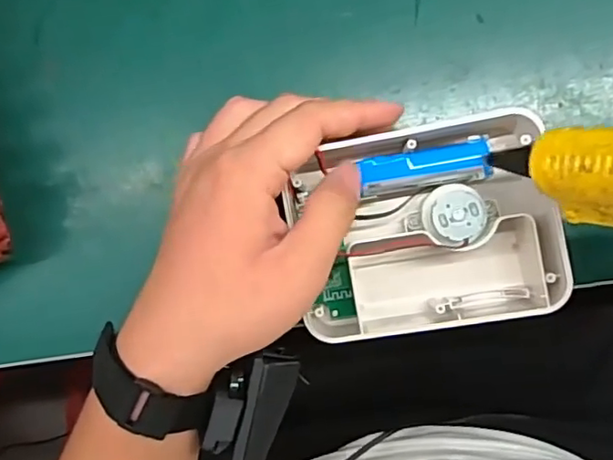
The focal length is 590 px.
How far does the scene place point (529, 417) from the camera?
0.46 m

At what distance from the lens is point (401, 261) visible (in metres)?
0.33

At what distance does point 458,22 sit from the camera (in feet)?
1.10

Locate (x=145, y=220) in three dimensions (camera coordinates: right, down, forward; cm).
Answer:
(-9.5, -0.6, 34.3)

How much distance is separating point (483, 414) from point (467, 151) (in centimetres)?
24.6

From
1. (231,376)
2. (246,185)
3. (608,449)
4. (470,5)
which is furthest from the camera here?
(608,449)

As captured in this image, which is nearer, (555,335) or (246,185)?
(246,185)

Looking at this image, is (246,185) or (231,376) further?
(231,376)

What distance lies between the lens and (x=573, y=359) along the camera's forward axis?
46.3 cm

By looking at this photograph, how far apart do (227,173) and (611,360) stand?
34.9cm

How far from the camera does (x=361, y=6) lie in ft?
1.11

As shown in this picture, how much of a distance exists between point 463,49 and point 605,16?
0.240 ft

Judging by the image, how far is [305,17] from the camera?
342 millimetres

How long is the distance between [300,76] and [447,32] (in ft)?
0.27

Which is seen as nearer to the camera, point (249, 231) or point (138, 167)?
point (249, 231)

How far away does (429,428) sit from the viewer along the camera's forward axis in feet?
1.45

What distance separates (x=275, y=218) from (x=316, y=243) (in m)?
0.02

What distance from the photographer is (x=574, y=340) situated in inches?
18.18

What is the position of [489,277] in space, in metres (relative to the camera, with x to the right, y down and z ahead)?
(0.097, 0.026, 0.326)

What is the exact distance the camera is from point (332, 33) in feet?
1.12

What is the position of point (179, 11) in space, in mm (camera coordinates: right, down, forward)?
(-75, -128, 345)

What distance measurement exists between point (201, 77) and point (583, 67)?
0.684 ft

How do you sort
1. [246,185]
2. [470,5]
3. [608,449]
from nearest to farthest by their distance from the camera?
1. [246,185]
2. [470,5]
3. [608,449]
